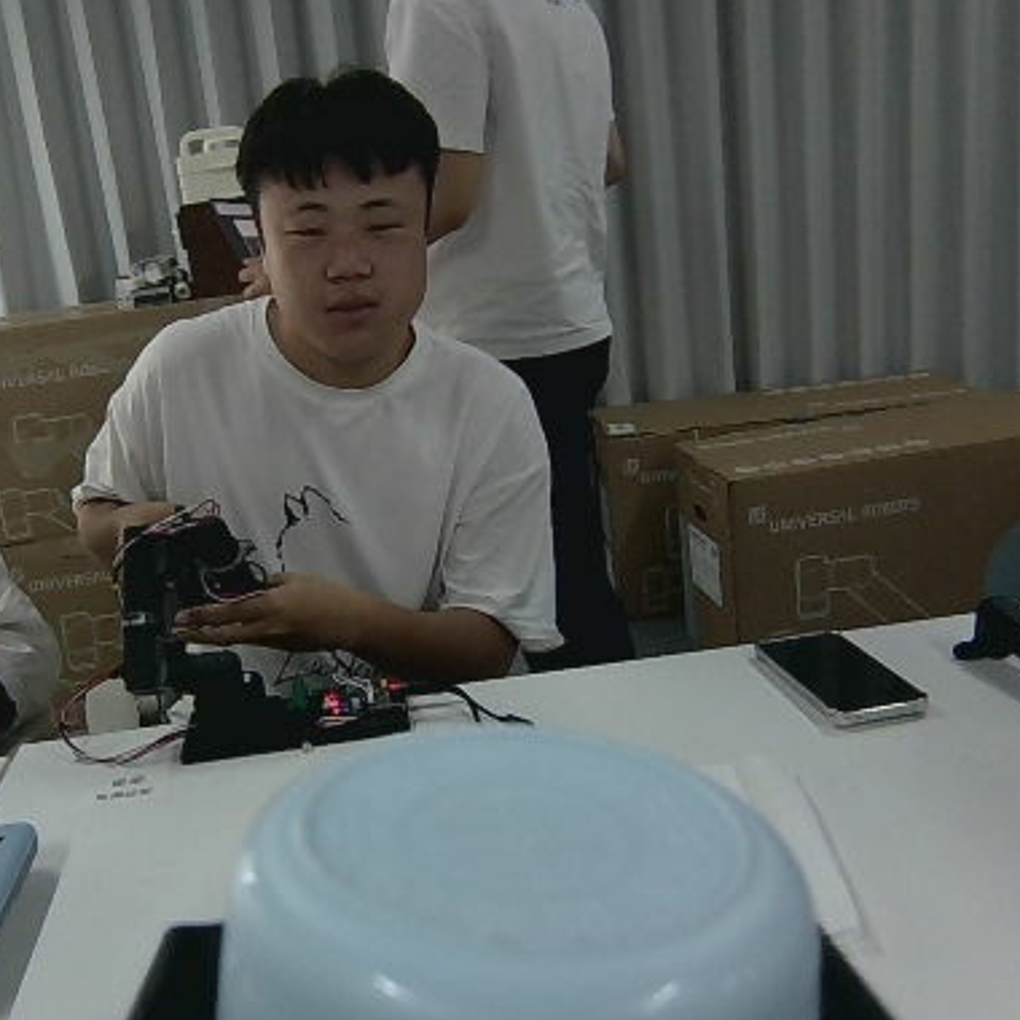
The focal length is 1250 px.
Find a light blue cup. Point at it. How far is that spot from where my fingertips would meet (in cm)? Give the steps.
Where the fingertips would meet: at (489, 978), depth ≈ 16.0 cm
Light blue cup: at (527, 951), depth ≈ 10.4 cm
Ahead = object depth − fingertip depth = 10.4 − 16.0 = -5.6 cm
Right of the fingertips ≈ -0.1 cm
Down from the fingertips ≈ -2.2 cm
Total distance = √(ahead² + right² + down²) = √((-5.6)² + (-0.1)² + (-2.2)²) = 6.0 cm
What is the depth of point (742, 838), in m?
0.122
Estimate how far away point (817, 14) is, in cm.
317.2
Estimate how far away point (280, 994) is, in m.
0.109
